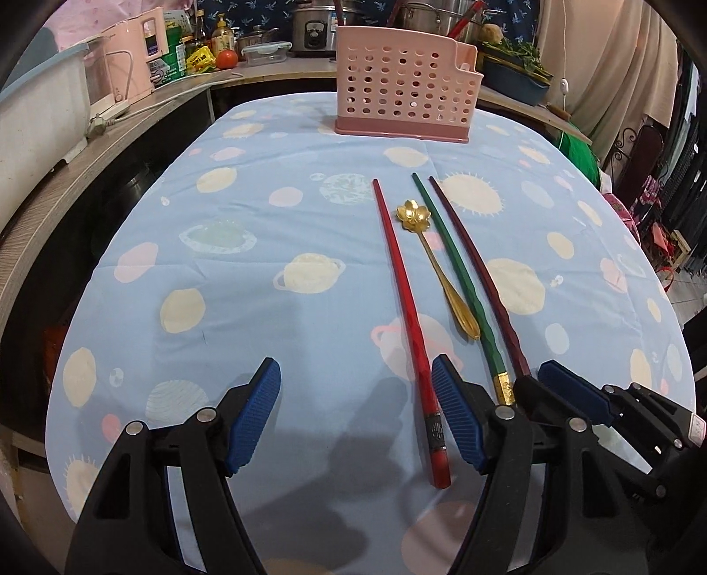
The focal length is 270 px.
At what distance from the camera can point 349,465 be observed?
108 mm

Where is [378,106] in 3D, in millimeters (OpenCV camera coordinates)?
(30, -219, 277)

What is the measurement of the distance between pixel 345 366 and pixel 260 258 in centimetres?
9.5

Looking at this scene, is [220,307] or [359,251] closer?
[220,307]

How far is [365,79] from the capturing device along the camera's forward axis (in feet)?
0.821

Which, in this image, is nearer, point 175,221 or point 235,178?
point 175,221

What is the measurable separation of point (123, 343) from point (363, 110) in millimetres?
342

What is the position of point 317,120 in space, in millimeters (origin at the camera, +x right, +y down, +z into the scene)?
(-53, -241, 338)

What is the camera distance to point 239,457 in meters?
0.063

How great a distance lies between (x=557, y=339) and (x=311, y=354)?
0.540 feet

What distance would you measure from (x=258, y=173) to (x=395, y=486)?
0.276 meters

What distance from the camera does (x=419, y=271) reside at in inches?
6.98

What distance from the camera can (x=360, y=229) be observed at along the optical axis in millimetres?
199

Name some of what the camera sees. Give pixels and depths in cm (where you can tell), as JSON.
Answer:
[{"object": "pink perforated utensil basket", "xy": [404, 84], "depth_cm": 25.0}, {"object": "red chopstick", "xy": [402, 291], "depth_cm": 16.5}, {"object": "pink kettle", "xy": [132, 58]}, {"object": "wooden counter", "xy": [66, 176]}, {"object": "white tub", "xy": [35, 119]}, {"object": "gold flower-bowled spoon", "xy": [435, 267], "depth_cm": 18.0}]

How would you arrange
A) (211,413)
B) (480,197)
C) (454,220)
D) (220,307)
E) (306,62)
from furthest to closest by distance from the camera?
(306,62) > (480,197) > (454,220) > (220,307) > (211,413)

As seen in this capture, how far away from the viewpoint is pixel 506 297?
6.60 inches

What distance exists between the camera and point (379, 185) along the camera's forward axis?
232mm

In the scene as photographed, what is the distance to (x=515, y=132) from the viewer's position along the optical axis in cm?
40.1
